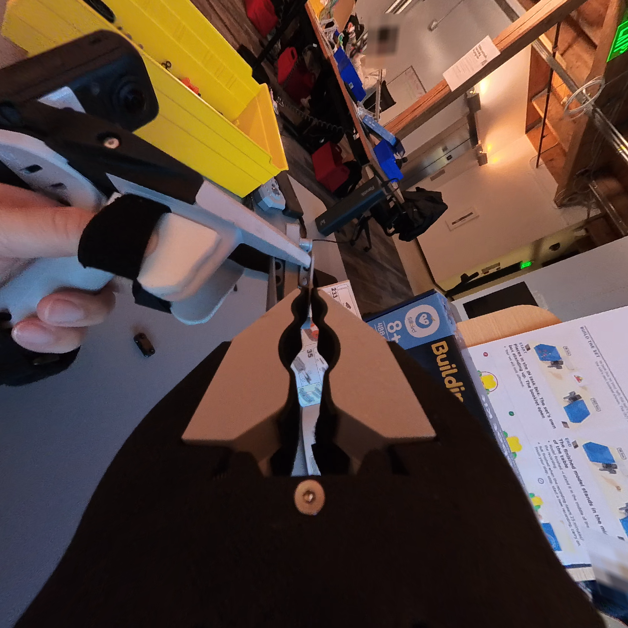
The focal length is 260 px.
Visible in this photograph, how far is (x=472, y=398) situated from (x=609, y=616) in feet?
1.870

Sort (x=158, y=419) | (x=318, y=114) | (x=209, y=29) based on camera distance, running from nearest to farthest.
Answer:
(x=158, y=419) → (x=209, y=29) → (x=318, y=114)

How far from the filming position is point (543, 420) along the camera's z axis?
36.1cm

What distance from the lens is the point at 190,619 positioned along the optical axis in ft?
0.123

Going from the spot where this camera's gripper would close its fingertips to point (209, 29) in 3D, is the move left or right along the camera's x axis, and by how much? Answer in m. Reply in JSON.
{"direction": "left", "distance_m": 0.158}

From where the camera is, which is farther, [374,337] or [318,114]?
[318,114]

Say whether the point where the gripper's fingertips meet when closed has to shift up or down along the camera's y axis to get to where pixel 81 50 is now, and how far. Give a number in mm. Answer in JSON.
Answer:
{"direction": "up", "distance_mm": 130}

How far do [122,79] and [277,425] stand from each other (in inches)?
8.53

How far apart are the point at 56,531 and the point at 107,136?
23.8 centimetres

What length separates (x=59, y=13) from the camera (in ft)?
0.751

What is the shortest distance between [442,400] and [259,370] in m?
0.055

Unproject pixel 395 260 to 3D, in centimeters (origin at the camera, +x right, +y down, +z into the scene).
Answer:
(138.9, -91.4, 450.4)

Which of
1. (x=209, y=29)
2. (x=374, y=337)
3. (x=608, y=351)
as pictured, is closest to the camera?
(x=374, y=337)

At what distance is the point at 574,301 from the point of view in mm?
3432

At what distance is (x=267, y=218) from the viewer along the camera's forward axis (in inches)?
19.96

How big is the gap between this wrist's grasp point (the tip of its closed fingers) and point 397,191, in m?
2.624

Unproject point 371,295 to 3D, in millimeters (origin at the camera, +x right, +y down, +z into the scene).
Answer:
(633, -209, 2924)

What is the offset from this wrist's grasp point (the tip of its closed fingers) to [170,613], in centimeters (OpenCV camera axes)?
(-1.9, 5.6, -11.5)

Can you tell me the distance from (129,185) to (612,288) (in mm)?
4873

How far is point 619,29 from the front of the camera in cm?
244.6

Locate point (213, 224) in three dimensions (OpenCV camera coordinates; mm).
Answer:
(-50, -44, 129)

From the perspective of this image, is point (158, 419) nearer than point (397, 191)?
Yes

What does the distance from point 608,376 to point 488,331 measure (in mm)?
145

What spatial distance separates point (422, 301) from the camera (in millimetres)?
356

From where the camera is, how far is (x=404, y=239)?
296.5 cm

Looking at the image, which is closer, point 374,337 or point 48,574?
point 374,337

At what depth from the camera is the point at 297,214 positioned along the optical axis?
583 millimetres
